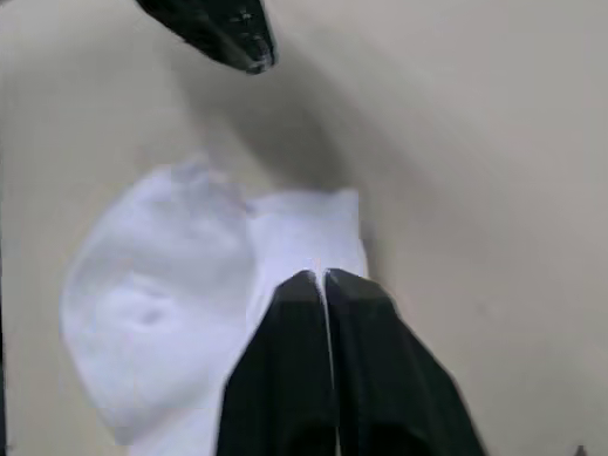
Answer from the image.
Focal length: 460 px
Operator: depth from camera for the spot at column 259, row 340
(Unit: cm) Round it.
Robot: 7 cm
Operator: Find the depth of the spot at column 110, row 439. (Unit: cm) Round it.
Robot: 15 cm
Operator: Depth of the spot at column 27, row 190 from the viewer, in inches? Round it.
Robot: 9 in
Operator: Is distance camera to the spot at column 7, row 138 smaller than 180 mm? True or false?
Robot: false
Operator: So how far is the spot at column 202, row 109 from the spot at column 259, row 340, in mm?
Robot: 179 mm
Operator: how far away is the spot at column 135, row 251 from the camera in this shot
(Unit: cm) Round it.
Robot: 16 cm
